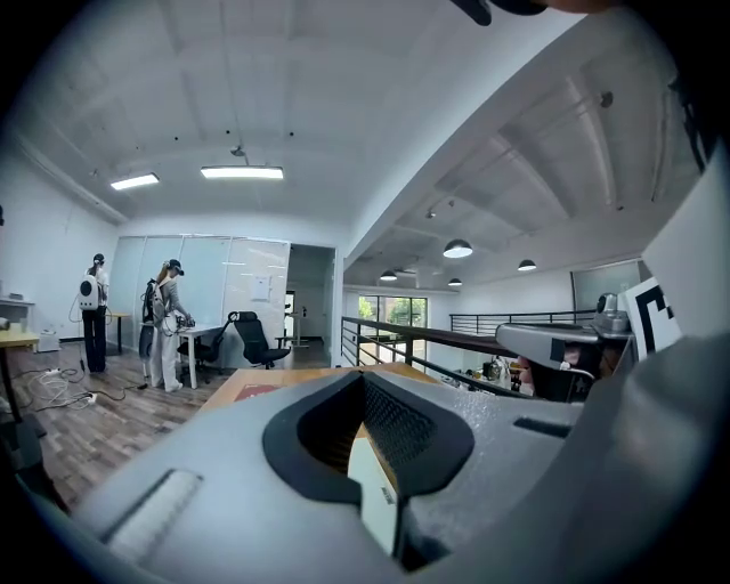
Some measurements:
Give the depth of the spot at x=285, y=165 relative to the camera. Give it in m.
2.52 metres

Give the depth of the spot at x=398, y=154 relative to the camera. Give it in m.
1.46 metres

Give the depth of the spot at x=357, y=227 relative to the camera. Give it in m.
2.78 metres

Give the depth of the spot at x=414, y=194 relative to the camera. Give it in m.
1.38 metres

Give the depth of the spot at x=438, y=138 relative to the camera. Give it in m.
0.88 metres

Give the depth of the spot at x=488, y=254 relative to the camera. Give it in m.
5.48 metres

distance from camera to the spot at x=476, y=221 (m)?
3.87 metres

